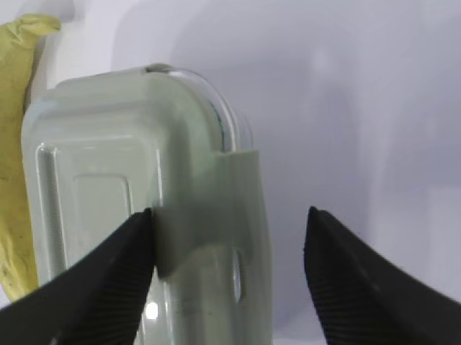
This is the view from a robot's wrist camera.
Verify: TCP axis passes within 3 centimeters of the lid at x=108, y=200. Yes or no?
no
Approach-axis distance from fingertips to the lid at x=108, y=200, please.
The lid at x=108, y=200: 0.013 meters.
